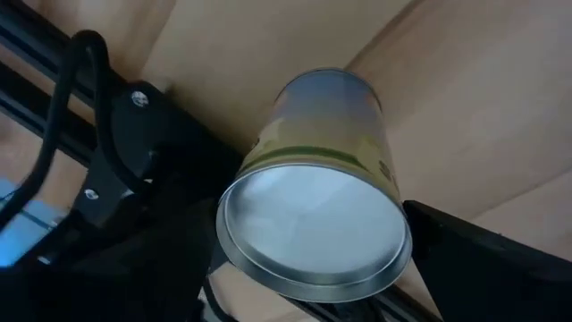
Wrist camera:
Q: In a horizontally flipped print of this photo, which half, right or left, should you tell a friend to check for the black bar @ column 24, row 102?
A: Right.
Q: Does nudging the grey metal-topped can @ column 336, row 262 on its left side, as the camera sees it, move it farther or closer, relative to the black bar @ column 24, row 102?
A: Farther.
